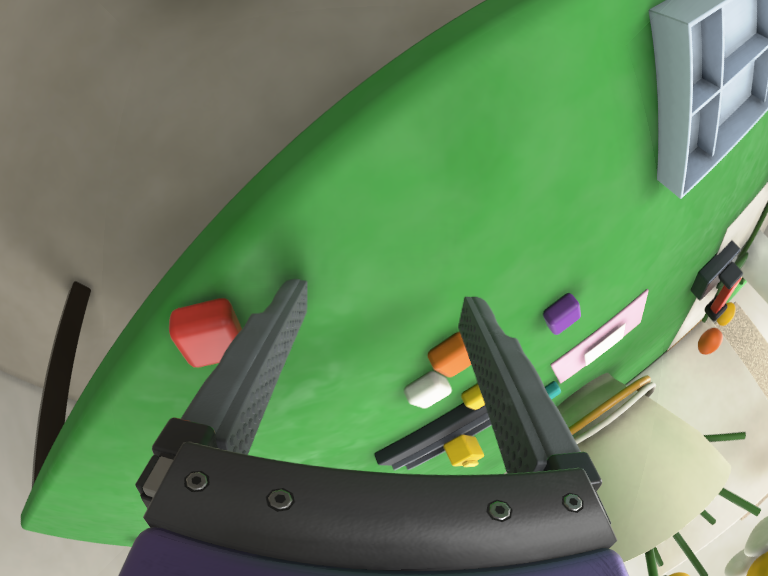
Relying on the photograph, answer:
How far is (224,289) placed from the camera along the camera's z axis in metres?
0.15

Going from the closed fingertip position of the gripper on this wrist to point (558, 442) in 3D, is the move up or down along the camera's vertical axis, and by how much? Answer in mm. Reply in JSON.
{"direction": "down", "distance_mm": 32}

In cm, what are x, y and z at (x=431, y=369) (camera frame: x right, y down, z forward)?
(3.9, 6.6, 28.5)

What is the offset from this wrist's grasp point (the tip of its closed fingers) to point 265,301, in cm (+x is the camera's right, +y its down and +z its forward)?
(-5.8, -0.1, 0.1)

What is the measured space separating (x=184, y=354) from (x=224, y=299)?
34mm

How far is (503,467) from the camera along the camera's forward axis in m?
1.11

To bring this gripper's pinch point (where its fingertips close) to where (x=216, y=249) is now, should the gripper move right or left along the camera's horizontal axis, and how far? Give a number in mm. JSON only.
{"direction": "left", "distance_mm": 75}

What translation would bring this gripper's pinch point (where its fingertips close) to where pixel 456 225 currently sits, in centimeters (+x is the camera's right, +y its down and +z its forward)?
(3.6, -3.9, 0.8)

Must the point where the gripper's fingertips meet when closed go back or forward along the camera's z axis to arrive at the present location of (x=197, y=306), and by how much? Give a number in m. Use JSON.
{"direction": "back", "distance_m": 0.019}

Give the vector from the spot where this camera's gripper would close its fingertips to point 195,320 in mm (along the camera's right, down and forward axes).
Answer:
(-84, 7, -25)

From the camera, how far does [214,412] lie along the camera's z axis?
78 millimetres

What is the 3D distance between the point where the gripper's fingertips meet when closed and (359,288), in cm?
2.3

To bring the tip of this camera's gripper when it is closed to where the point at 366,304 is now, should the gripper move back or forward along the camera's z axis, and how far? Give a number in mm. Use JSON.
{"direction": "forward", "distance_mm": 29}

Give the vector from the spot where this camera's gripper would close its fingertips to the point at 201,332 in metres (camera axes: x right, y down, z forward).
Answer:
(-0.081, 0.012, -0.025)

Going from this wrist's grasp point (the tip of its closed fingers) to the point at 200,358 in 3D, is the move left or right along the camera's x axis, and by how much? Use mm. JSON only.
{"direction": "left", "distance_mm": 88}

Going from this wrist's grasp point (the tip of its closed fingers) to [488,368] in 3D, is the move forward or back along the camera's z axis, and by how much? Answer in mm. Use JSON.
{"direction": "back", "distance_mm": 47}

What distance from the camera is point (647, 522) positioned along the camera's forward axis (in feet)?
1.17

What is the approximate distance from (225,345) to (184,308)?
0.085ft

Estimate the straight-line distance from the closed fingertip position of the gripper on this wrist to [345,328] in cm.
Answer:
4.7
